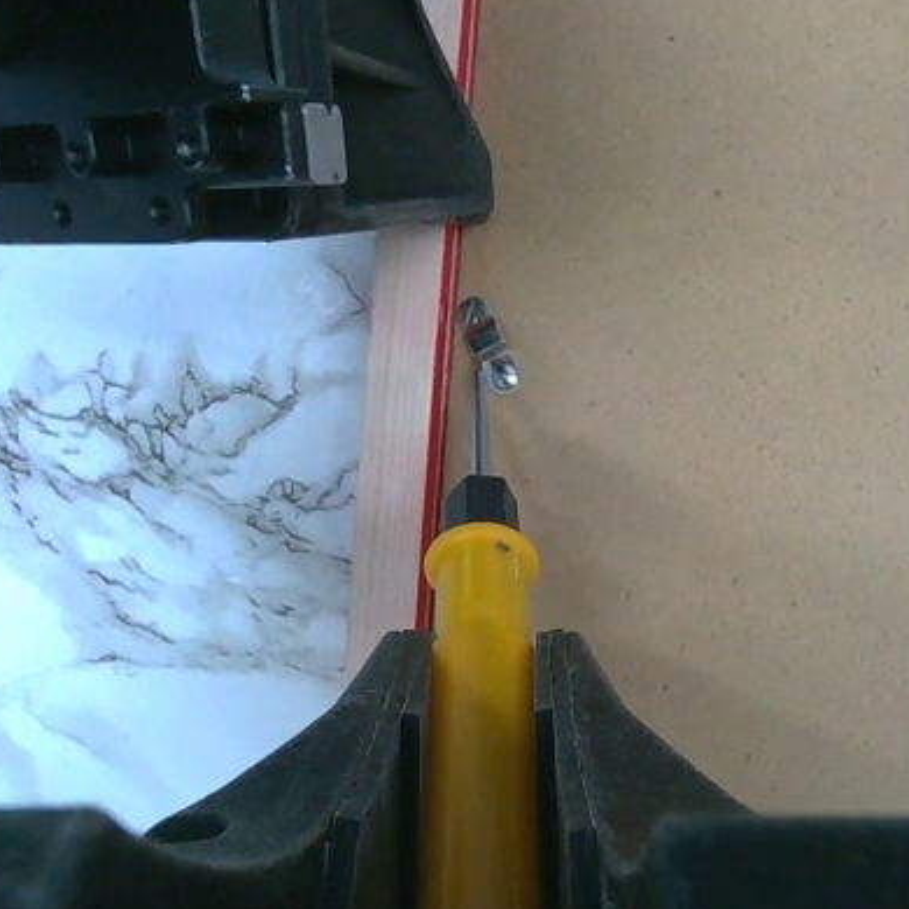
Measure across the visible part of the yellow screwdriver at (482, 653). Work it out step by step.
Real span ~ 1.4 cm
Edge pixels: (434, 653), (532, 653)
Span in the image = 532 - 434 = 98 px
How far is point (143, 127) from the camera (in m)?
0.115
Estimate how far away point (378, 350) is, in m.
0.216
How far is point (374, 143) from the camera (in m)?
0.160
